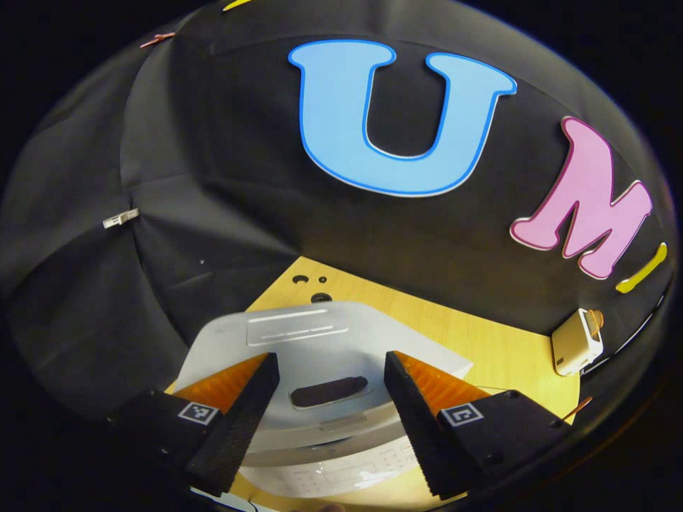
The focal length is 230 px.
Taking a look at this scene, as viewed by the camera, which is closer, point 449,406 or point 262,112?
point 449,406

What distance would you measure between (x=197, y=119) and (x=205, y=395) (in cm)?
57.2

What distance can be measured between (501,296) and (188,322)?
3.119 ft

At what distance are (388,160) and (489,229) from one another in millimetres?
225

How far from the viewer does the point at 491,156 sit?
0.837 feet

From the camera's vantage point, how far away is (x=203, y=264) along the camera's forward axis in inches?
24.27

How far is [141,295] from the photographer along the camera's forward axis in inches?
18.41

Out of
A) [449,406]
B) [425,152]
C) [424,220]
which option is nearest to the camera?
[449,406]

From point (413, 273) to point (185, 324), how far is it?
0.75 metres

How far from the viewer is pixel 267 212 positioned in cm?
52.7

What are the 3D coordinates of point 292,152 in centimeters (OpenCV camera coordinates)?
(-8.8, -21.6, 37.2)

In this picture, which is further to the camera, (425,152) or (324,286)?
(324,286)

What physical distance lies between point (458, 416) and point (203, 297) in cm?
78.3

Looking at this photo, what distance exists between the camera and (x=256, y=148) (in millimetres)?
383

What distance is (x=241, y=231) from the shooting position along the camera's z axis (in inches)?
23.33

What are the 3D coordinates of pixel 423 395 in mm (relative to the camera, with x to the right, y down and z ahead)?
(42, 79, 90)

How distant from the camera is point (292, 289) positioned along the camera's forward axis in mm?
596

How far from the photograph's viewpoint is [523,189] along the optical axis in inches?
10.39

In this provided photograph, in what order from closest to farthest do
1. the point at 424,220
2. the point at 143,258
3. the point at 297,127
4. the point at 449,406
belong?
1. the point at 449,406
2. the point at 297,127
3. the point at 424,220
4. the point at 143,258

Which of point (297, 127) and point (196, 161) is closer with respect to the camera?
point (297, 127)

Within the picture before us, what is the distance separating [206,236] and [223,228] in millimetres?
57

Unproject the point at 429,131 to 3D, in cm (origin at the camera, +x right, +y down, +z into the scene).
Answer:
(12.8, -20.7, 26.8)

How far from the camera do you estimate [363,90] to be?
0.823 ft
